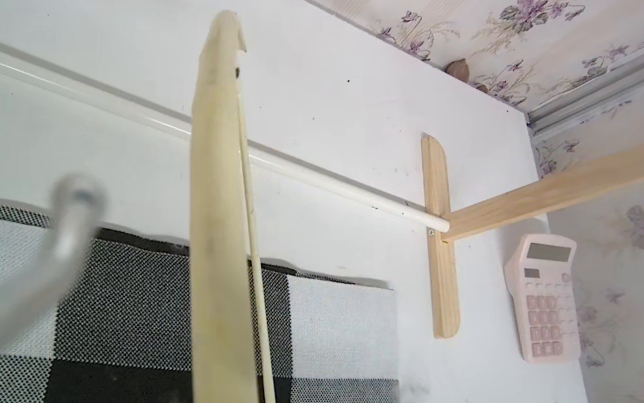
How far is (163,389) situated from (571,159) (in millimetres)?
726

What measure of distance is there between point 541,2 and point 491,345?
1.363 ft

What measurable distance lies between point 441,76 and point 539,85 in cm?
21.7

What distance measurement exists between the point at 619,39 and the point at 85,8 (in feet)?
2.276

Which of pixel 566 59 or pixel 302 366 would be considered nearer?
pixel 302 366

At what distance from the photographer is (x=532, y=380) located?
53.5 cm

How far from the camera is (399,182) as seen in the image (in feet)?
1.663

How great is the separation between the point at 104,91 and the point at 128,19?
0.078 metres

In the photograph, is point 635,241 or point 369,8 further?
point 635,241

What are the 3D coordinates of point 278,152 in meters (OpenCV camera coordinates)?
(-0.044, -0.045, 0.418)

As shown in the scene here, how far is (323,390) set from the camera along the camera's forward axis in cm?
36.1

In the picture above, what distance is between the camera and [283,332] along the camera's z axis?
355 millimetres

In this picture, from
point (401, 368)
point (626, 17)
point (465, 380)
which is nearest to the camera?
point (401, 368)

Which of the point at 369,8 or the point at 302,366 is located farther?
the point at 369,8

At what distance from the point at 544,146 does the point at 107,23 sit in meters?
0.731

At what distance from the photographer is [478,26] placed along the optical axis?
2.018 feet

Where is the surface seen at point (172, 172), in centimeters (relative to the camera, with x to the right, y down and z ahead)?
(-12.3, -2.2, 34.8)

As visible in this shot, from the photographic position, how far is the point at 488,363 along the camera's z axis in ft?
1.640

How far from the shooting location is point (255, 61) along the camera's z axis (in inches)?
17.16

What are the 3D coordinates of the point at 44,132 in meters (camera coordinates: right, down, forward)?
(-0.200, -0.046, 0.299)

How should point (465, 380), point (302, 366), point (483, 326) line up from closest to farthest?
1. point (302, 366)
2. point (465, 380)
3. point (483, 326)

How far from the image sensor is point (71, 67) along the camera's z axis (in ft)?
1.066

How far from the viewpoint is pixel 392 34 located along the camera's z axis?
61.3 cm
